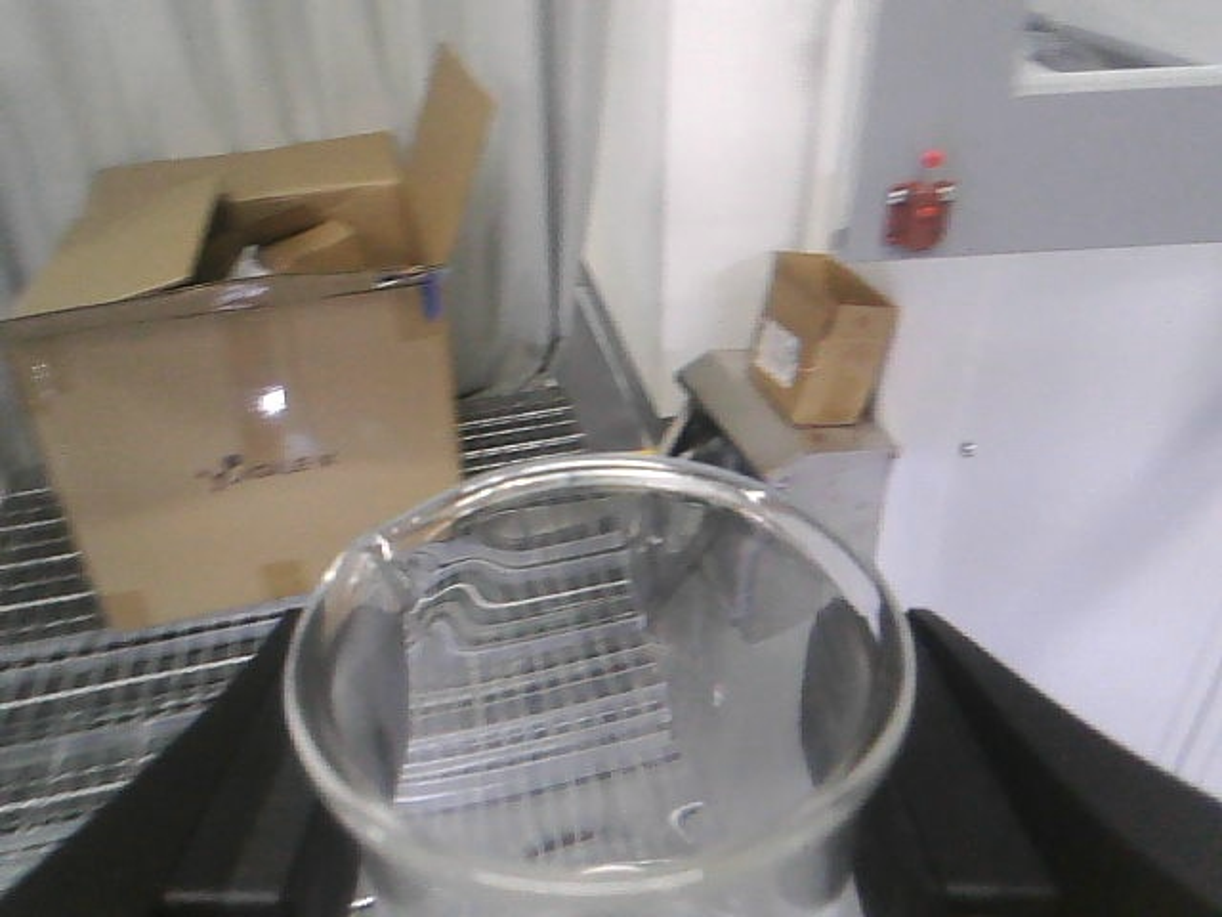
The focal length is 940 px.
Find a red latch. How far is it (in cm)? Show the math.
Pixel: (919, 205)
Opposite edges: (906, 247), (933, 149)
Apparent size = √((933 - 906)² + (247 - 149)²) = 102 px
Real size ≈ 5.5 cm
Distance from the camera = focal length · real size / apparent size = 940 · 5.5 / 102 = 50.7 cm
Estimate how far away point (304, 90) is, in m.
1.623
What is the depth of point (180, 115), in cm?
160.0
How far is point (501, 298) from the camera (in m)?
1.812
